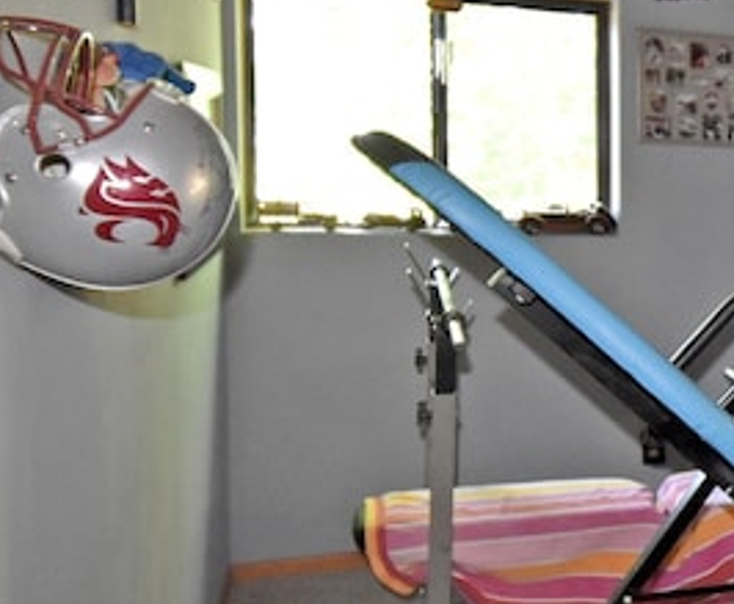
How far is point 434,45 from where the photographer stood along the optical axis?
3204 millimetres

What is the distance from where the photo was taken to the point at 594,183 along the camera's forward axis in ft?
10.9

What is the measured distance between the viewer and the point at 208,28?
2.81m

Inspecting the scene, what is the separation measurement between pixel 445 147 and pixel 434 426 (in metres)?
1.46

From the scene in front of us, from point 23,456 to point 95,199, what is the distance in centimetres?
47

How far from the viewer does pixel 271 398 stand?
10.6 feet

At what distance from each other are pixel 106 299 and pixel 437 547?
37.8 inches

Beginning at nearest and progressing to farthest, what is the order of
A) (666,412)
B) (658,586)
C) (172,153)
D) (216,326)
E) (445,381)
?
(172,153) → (666,412) → (445,381) → (658,586) → (216,326)

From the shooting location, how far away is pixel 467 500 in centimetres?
281

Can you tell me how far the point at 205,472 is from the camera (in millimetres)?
2795

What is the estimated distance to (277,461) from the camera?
3.26 meters

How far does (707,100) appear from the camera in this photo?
10.7 feet

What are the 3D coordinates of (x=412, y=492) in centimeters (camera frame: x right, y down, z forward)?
(17, 62, 295)

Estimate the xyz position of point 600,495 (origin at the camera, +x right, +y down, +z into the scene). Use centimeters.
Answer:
(76, 63, 279)

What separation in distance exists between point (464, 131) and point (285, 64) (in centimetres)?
66

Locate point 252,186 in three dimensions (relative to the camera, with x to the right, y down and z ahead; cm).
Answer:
(-36, -40, 323)

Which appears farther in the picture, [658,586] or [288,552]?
[288,552]

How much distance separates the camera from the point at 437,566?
2.15 metres

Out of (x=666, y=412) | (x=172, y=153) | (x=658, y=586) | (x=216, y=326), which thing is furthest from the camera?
(x=216, y=326)

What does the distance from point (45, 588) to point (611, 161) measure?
8.28 feet

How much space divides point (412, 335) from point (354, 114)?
811 millimetres

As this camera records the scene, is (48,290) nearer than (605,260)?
Yes

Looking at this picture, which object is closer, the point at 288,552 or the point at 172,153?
the point at 172,153
